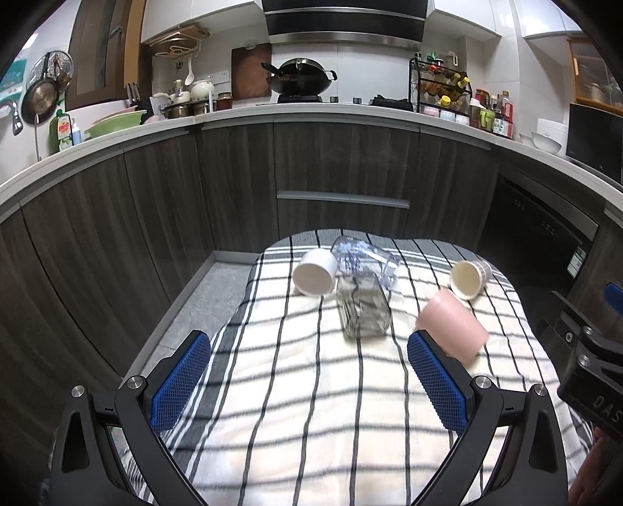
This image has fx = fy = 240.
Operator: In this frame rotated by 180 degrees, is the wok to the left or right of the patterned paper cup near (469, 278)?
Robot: right
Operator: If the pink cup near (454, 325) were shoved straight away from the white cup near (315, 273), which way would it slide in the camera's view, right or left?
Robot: right
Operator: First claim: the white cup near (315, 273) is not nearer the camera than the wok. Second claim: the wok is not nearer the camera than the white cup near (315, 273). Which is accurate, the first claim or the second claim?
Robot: the second claim
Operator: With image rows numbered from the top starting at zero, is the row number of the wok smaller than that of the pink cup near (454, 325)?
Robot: yes
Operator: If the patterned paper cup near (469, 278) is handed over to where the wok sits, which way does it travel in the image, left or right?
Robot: left
